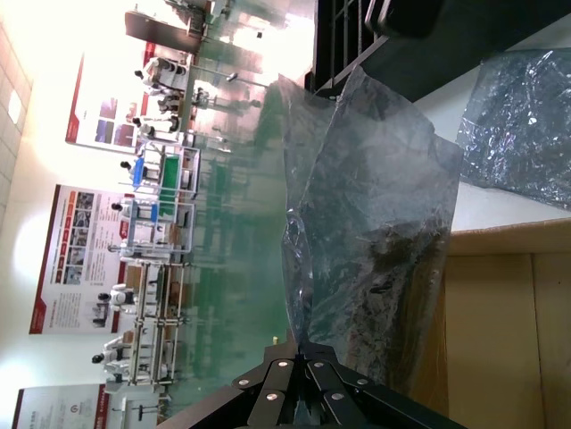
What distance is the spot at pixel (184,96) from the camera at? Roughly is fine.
Its depth is about 14 ft.
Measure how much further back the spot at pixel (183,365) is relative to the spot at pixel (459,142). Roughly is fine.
Just about 18 ft.
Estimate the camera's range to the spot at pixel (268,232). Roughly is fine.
I'd say 11 ft.
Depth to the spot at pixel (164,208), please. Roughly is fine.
About 20 ft.
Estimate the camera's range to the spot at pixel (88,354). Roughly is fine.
Looks like 21 ft.
